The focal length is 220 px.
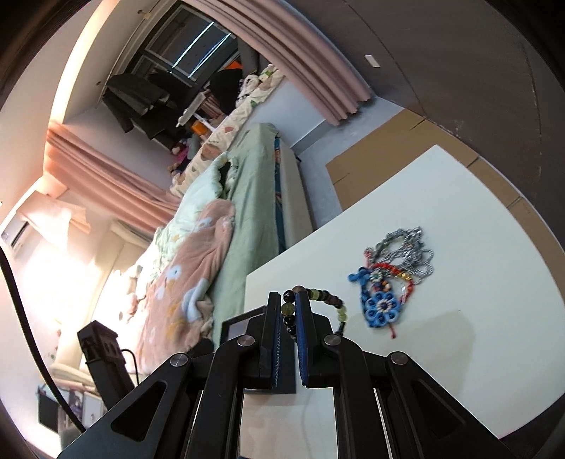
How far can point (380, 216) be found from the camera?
28.2 cm

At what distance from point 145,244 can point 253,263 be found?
222.9 cm

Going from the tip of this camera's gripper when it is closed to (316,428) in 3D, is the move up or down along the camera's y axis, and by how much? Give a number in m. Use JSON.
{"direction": "down", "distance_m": 0.178}

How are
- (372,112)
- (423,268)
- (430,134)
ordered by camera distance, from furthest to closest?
(372,112) > (430,134) > (423,268)

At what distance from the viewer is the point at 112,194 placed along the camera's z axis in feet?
5.427

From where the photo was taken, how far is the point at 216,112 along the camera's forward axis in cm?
197.5

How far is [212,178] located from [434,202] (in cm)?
87.9

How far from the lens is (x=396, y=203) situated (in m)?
0.269

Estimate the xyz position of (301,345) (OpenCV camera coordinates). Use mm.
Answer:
(7, 42, 82)

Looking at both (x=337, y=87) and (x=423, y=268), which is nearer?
(x=423, y=268)

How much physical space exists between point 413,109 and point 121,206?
102.52 inches

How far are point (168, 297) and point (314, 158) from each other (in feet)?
4.366

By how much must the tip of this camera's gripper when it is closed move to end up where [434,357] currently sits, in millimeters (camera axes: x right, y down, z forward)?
(138, 70, 18)

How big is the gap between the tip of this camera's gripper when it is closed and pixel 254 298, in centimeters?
28.8

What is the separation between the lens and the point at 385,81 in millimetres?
927

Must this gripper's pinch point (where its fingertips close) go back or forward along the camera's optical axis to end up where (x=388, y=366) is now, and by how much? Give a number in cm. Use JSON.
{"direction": "back", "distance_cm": 6.5}

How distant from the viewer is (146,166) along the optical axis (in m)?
1.863

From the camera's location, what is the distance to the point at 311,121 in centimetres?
152.3

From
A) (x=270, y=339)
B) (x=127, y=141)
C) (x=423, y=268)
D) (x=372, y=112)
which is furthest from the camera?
(x=127, y=141)

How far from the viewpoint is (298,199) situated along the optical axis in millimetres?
1011

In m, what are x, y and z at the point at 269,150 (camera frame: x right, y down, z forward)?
(-0.087, -0.509, 1.114)

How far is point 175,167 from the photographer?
6.962ft

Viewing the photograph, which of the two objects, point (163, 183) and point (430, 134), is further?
point (163, 183)

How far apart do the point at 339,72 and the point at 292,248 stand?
1.432 m

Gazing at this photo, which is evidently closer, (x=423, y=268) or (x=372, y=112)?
(x=423, y=268)

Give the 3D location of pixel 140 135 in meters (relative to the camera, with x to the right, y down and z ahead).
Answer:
(-1.742, -1.302, 1.948)

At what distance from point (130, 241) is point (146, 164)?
2.889ft
